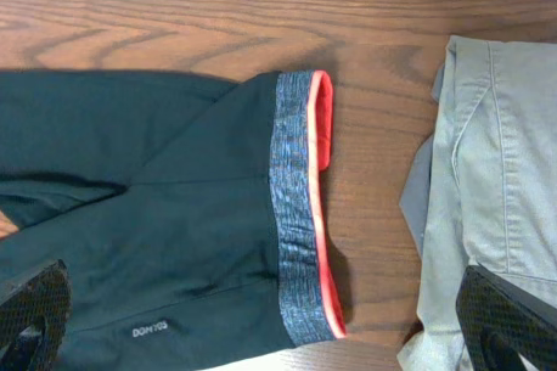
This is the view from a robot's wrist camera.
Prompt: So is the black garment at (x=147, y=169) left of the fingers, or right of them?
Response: Left.

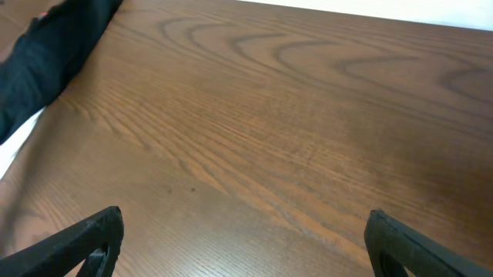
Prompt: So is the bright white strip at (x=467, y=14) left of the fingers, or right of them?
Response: Right.

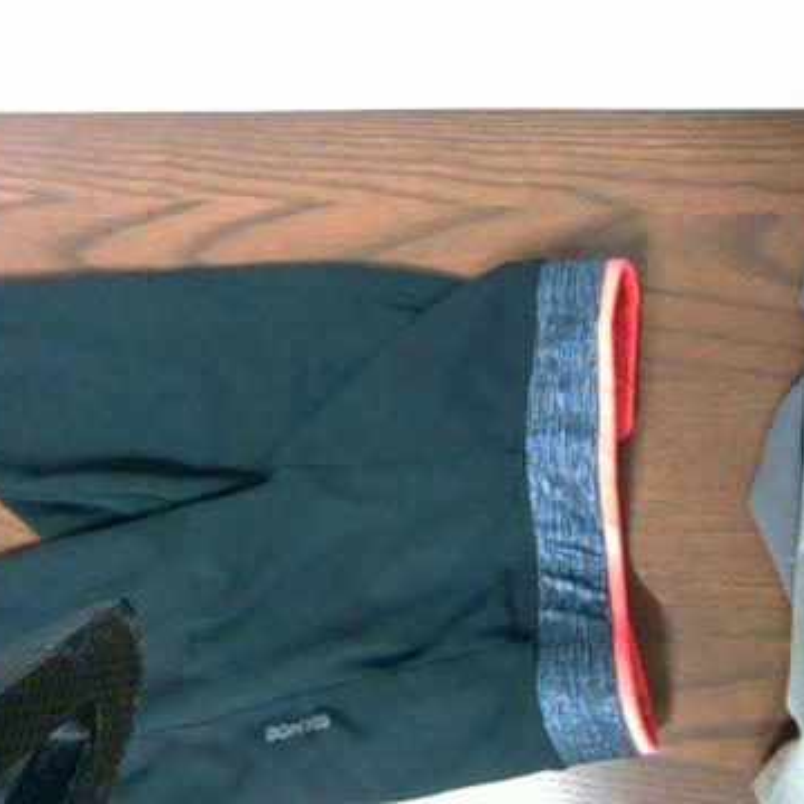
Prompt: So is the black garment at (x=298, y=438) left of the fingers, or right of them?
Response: Left.

